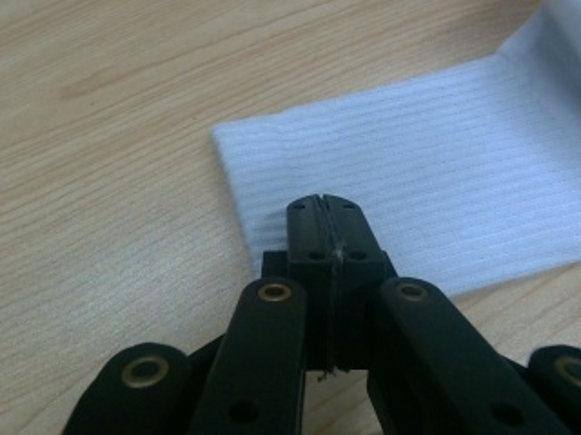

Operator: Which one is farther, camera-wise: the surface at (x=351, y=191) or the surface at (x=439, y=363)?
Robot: the surface at (x=351, y=191)
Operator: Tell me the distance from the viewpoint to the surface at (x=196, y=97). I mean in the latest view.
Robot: 137 millimetres
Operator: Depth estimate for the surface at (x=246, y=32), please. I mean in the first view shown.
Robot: 147 millimetres
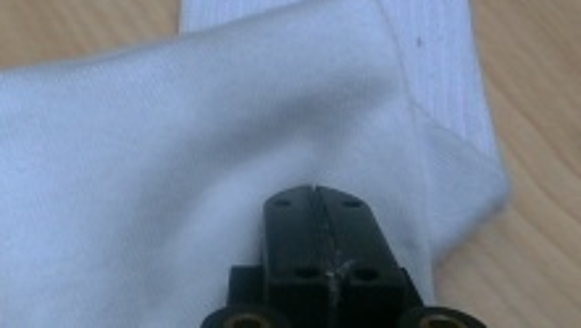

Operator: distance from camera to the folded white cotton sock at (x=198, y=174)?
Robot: 97 millimetres
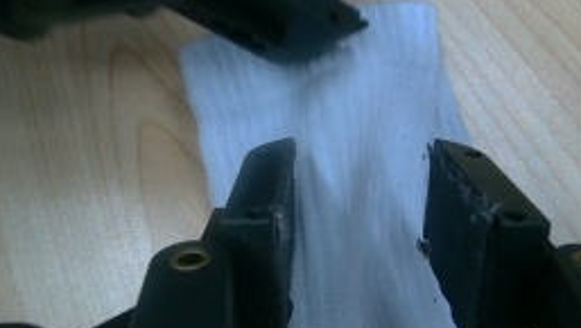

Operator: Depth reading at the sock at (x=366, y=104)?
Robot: 120 millimetres
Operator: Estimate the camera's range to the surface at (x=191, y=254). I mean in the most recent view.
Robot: 70 millimetres
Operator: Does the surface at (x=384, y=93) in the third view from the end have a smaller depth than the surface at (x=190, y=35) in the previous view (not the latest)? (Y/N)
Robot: N
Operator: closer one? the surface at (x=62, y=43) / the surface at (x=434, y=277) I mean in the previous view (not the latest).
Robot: the surface at (x=434, y=277)
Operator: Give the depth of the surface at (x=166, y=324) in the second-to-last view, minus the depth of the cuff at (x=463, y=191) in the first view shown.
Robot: -32 millimetres
